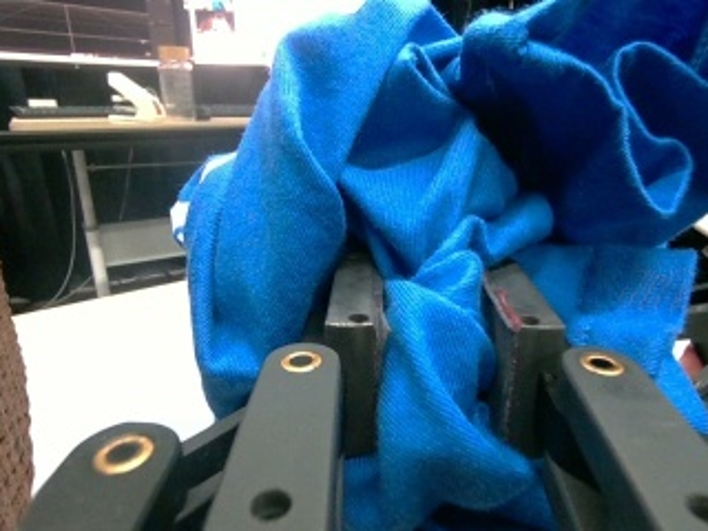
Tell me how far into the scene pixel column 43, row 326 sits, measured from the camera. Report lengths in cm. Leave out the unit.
45.2

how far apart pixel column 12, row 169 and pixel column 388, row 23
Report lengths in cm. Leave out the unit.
191.7

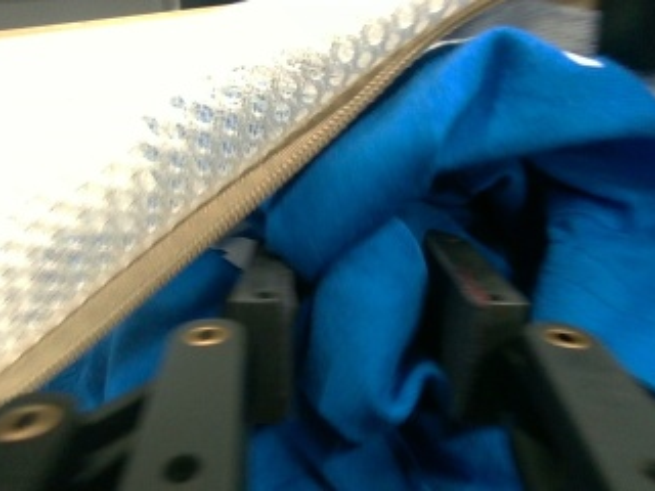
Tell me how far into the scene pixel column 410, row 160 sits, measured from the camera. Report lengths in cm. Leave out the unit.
8.5

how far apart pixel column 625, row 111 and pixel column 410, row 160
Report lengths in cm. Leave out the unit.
4.5

